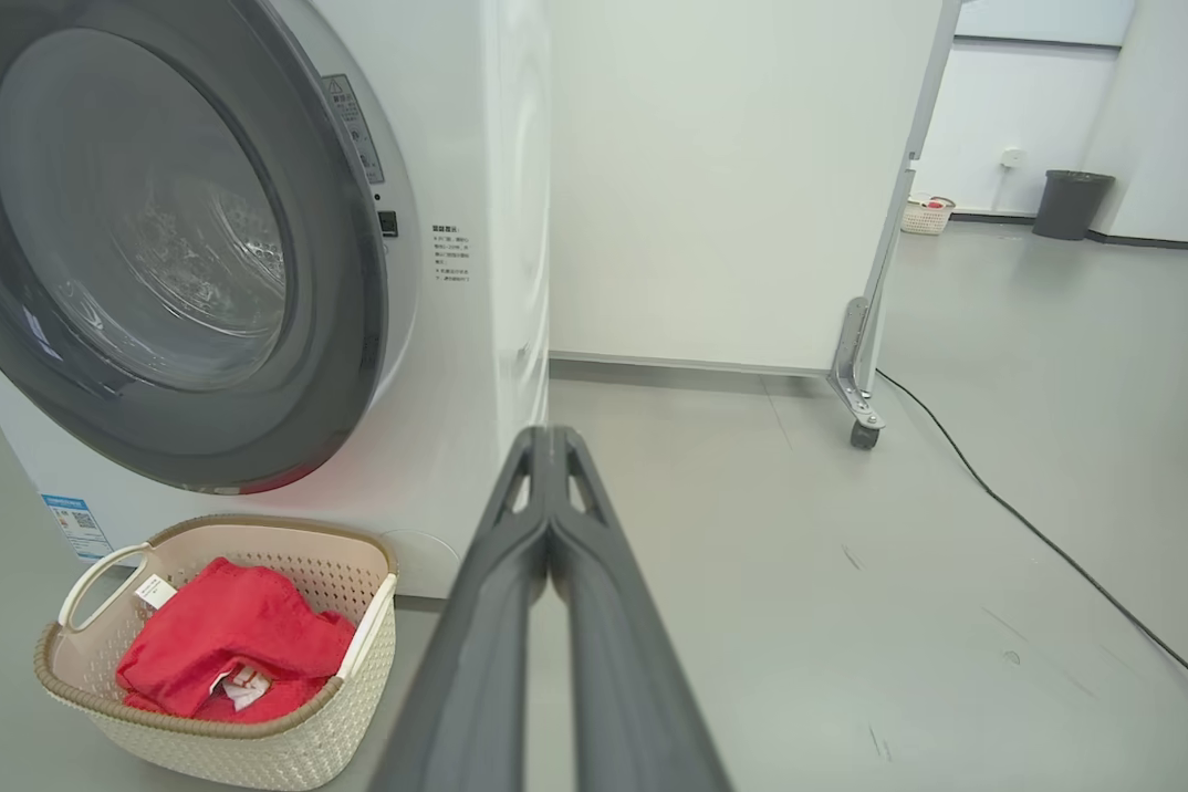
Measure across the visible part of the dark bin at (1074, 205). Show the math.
Actual size ≈ 24.9 cm
Edge pixels: (1043, 197), (1096, 211)
Size in the image = √((1096 - 1043)² + (211 - 197)²) = 55 px
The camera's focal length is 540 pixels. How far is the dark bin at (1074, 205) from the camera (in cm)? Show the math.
Depth = focal length · actual size / size in the image = 540 · 24.9 / 55 = 244.5 cm
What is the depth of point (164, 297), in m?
0.526
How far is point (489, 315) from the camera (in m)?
0.439
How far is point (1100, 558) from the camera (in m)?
0.700
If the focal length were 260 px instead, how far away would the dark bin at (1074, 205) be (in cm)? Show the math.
Depth = focal length · actual size / size in the image = 260 · 24.9 / 55 = 117.7 cm
